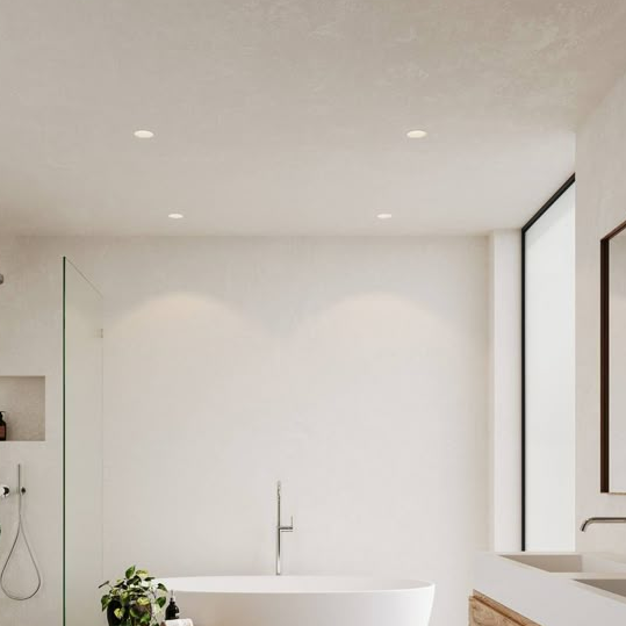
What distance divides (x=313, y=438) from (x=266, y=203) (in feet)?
5.13

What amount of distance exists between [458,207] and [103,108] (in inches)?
90.3

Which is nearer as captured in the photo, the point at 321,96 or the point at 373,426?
the point at 321,96

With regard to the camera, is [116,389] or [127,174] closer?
[127,174]

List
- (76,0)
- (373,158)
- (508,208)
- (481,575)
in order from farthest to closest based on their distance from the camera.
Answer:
(508,208) > (373,158) > (481,575) > (76,0)

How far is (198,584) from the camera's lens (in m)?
5.56

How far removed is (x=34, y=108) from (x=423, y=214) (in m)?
2.50

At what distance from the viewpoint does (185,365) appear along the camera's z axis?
6.04 metres

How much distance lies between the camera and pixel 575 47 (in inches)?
124

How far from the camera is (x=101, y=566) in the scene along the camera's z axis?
570cm

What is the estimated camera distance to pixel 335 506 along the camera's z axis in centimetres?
595

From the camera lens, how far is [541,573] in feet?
9.34

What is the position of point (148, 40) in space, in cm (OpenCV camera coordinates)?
(-52, -87, 309)

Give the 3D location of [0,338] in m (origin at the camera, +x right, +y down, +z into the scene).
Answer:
(-1.94, 0.16, 6.02)

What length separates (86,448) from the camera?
5.29 m

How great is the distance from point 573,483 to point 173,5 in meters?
3.26

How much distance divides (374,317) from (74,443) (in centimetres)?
205

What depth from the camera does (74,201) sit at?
5.20 meters

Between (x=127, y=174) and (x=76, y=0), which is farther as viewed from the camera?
(x=127, y=174)

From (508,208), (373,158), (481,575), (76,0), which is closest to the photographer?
(76,0)

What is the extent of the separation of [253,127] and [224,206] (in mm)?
1364

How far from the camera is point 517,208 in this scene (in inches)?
212

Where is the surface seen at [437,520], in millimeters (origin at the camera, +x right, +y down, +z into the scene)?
(749, 1254, 5955)
